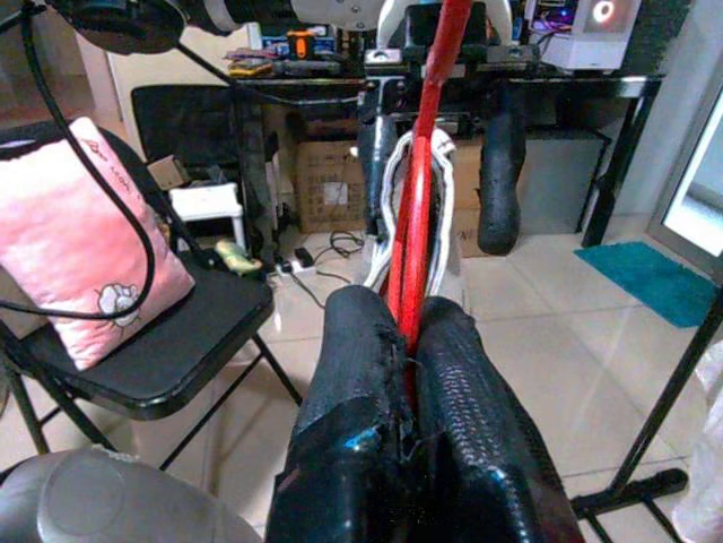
The camera's distance to the spot at pixel (638, 442) is greater than its distance to the spot at pixel (44, 220) by 12.3 centimetres.
Looking through the camera, the spot at pixel (99, 502) is about 25.9 centimetres away.
The z-distance from the camera to the spot at pixel (105, 291) is 77.7 centimetres.
Between the spot at pixel (127, 282) and the spot at pixel (568, 26), the one lying at greater depth is the spot at pixel (568, 26).
Measured in 3D, the distance from the spot at pixel (44, 220) to the spot at pixel (638, 442) is 112.3 centimetres.
The range from the camera to the spot at pixel (261, 319) is 91.8 centimetres.
